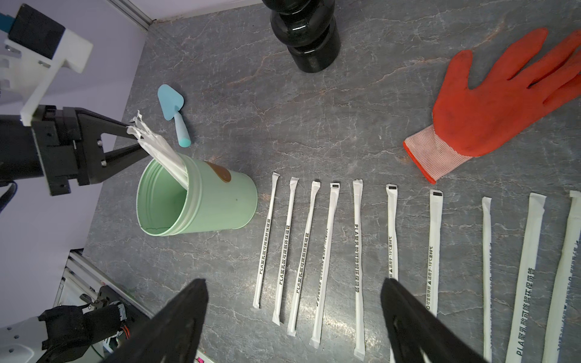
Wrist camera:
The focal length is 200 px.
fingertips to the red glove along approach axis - 20.7 cm.
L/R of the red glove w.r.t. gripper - Right.
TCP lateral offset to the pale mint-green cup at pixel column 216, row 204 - Left 11.1 cm.
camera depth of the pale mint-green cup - 29.6 cm.
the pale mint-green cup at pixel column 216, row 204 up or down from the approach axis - Down.
